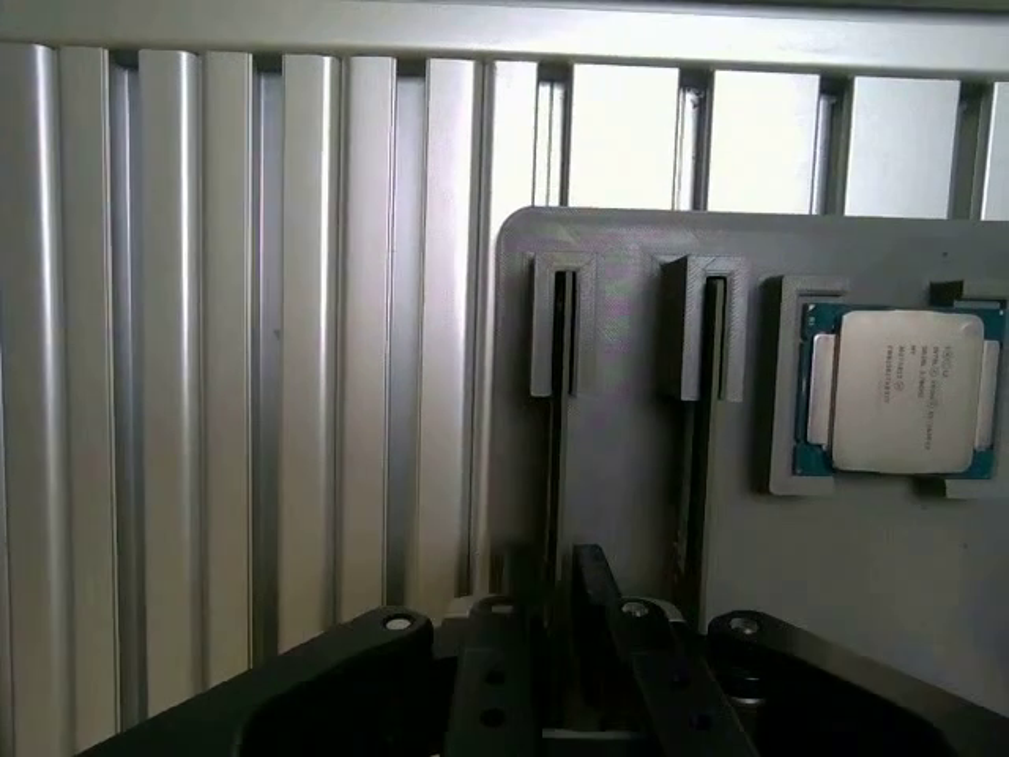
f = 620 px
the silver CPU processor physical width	1.9 inches.
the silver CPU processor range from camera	6.2 inches.
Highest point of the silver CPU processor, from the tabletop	0.9 inches.
